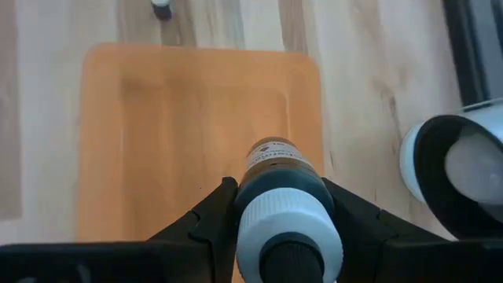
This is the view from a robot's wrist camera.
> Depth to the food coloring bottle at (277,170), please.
~0.081 metres
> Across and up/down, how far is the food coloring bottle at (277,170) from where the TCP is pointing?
left 0.003 metres and up 0.019 metres
